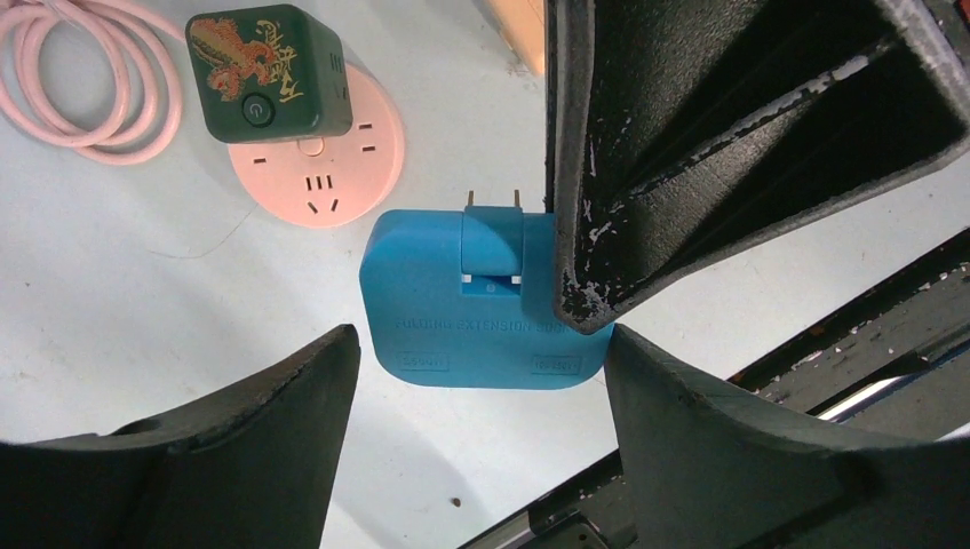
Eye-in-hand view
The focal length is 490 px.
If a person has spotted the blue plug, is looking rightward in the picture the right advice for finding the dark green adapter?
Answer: No.
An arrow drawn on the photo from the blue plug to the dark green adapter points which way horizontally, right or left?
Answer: Left.
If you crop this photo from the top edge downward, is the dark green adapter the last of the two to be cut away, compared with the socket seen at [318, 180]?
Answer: No.
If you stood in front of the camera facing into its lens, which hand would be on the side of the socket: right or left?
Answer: Right.
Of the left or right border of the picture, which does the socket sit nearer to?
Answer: Left.
